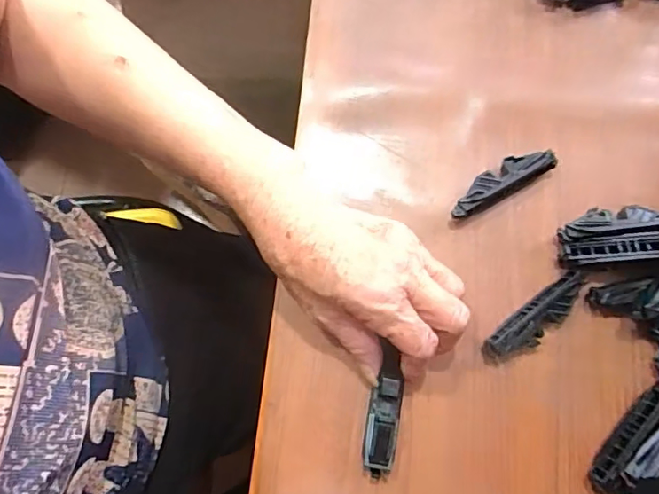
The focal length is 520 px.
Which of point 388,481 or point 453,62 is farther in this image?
point 453,62

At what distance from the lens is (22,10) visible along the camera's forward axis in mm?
285

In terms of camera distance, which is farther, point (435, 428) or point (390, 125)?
point (390, 125)

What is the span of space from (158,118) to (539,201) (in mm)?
252

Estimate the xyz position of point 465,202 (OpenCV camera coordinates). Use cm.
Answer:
(8.9, -2.9, 33.9)

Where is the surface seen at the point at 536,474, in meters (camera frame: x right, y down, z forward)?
(0.125, 0.137, 0.315)

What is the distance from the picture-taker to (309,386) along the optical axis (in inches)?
12.90

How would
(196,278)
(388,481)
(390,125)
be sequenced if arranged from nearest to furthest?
(388,481) < (390,125) < (196,278)

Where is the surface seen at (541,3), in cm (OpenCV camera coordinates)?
(16.2, -18.6, 39.1)

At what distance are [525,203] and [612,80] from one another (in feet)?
0.398

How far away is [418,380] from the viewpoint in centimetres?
32.9

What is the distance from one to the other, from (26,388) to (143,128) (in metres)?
0.151

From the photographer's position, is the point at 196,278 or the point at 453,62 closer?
the point at 453,62

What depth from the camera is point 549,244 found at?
34.8 cm

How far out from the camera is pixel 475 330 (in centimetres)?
33.7

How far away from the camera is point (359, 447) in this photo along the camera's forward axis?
31.9 centimetres

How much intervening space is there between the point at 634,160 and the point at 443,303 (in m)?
0.197

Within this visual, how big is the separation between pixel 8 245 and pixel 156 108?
0.104 meters

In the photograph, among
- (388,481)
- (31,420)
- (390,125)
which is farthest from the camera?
(390,125)

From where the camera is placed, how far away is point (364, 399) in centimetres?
32.7

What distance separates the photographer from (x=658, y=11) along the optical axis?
390 millimetres

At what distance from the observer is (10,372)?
9.79 inches

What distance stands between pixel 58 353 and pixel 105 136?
0.131 meters
